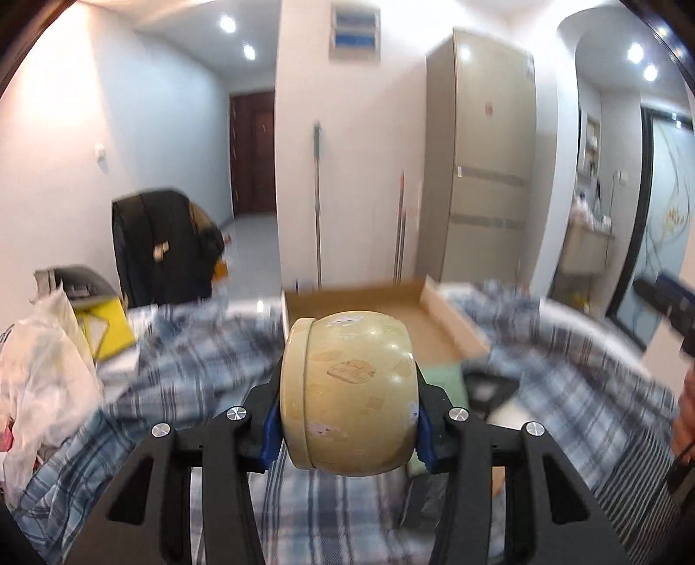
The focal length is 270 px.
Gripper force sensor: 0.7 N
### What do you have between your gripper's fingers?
A rounded, pale yellow container

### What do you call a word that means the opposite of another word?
An antonym

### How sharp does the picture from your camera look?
It is somewhat soft and blurry, especially toward the edges.

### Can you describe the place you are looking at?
I'm looking at an indoor room with white walls, a tall cabinet and a doorway at the back. In front of me is a surface covered with a rumpled plaid cloth, with an open brown box and other items on it. A dark chair stands on the left.

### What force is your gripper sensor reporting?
0.7 N

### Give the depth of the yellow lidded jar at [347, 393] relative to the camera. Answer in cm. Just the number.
7.7

